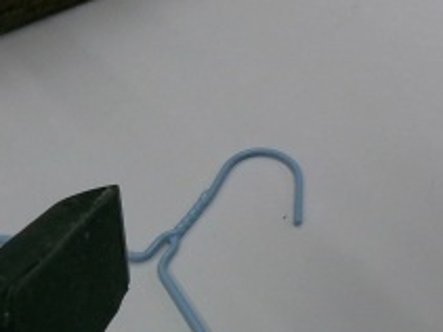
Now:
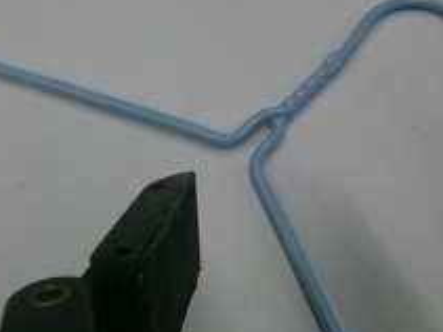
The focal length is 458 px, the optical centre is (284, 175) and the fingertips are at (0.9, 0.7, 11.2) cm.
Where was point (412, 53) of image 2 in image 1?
[255, 183]
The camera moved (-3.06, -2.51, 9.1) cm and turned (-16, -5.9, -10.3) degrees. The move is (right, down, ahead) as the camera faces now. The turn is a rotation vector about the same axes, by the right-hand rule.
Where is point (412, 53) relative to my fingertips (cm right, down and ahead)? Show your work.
In image 1: (255, 183)
Lens distortion: small
Corrected for the turn = (255, 183) rotated by (16, 5.9, 10.3) degrees = (313, 52)
Disparity in x = 313 - 412 = -99 px
Pixels from centre = 313 - 284 = 29 px
Depth = (focal length · move right - pixels from centre · move ahead) / disparity = (458 · (-3.06) - 29 · 9.1) / (-99) = (-1401.48 - 263.9) / (-99) = -1665.38 / (-99) = 16.8 cm
Right of the camera = (x - centre x) · depth / focal length = (412 - 284) · 16.8 / 458 = 4.7 cm
Down from the camera = (y - centre y) · depth / focal length = (53 - 175) · 16.8 / 458 = -4.5 cm
Offset = (right, down, depth) - fingertips = (4.7, -4.5, 16.8) - (0.9, 0.7, 11.2) = (3.8, -5.2, 5.6) cm
If I closed now, would that point be between the fingertips? no
